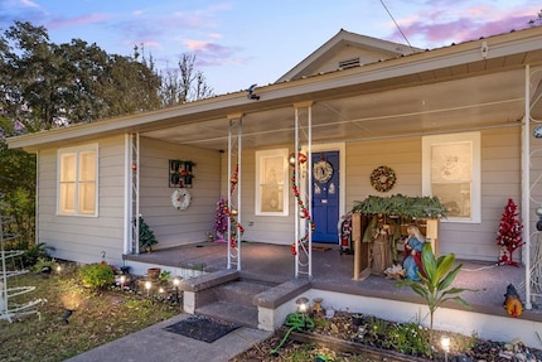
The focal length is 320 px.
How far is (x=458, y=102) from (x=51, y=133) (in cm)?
721

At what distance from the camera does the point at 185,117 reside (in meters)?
4.97

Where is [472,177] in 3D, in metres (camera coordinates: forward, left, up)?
(4.85, -3.32, 0.06)

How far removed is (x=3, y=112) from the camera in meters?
15.8

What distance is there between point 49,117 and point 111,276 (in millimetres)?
13969

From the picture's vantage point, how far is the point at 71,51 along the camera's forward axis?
17.0 meters

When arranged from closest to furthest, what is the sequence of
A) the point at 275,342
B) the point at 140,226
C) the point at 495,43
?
1. the point at 495,43
2. the point at 275,342
3. the point at 140,226

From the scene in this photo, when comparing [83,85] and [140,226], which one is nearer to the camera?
[140,226]

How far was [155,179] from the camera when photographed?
21.7 ft

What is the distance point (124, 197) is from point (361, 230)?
436 centimetres

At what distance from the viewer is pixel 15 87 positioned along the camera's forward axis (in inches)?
636

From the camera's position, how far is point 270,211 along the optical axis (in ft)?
23.6

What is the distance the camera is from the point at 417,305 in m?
3.06

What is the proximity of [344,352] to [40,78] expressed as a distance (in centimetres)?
1817

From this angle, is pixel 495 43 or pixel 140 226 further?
pixel 140 226

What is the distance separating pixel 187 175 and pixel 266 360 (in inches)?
196

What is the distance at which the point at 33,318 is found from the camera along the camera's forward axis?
165 inches

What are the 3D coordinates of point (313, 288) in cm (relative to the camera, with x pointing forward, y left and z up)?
(378, -53, -130)

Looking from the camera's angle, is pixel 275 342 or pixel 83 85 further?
pixel 83 85

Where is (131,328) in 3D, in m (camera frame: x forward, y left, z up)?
(3.73, 1.48, -1.63)

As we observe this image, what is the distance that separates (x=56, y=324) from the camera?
13.0ft

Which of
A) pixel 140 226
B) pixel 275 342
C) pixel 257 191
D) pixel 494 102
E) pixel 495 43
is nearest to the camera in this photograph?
pixel 495 43

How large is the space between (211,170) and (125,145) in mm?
2038
